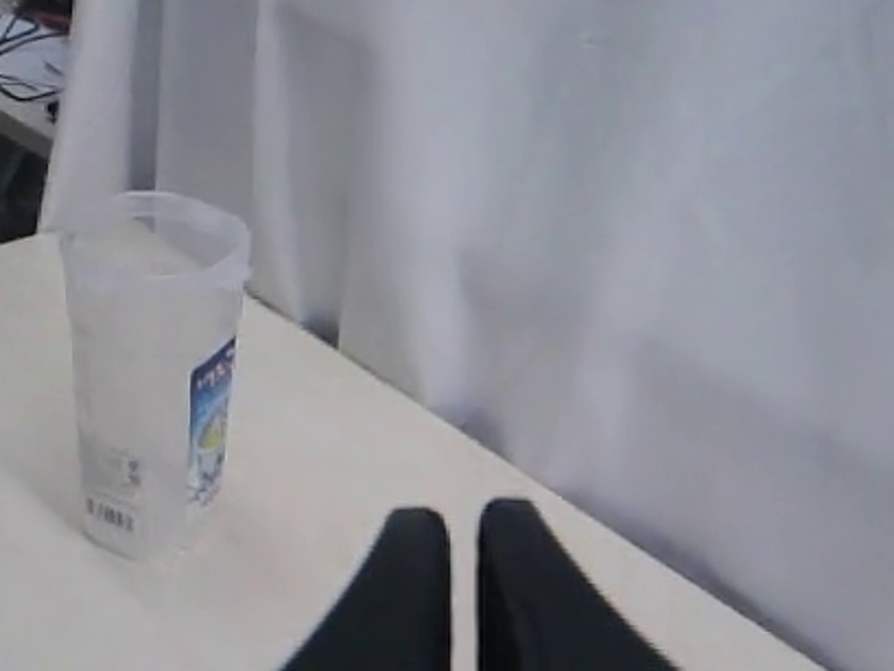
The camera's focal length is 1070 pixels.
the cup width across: 7 centimeters
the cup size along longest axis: 18 centimeters
